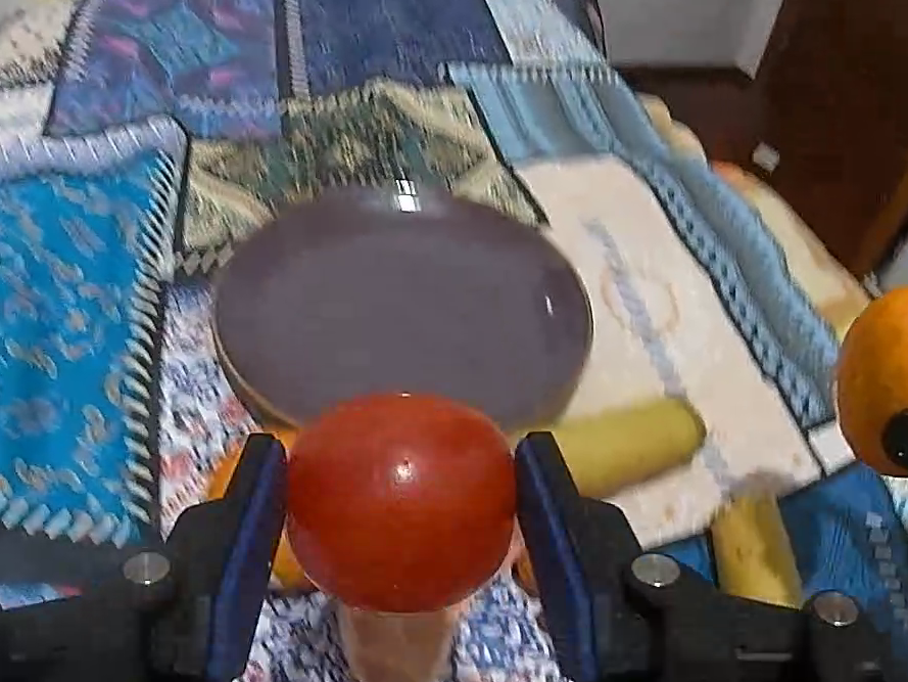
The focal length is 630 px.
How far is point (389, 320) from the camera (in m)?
0.32
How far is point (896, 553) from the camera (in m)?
0.24
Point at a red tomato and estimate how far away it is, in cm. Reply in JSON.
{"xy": [399, 486], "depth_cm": 10.0}
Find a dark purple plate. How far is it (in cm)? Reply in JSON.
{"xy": [360, 291], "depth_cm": 33.6}
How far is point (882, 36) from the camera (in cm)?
137.6
